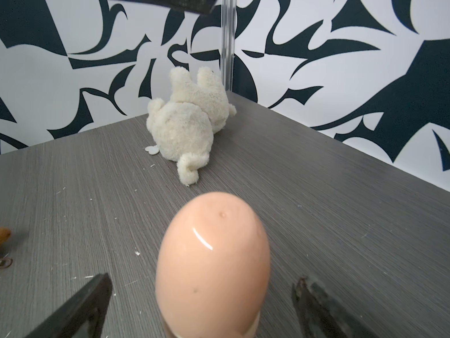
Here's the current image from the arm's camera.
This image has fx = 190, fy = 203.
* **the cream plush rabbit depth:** 32 centimeters
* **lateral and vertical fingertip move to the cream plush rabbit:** 4 centimeters left / 0 centimeters up
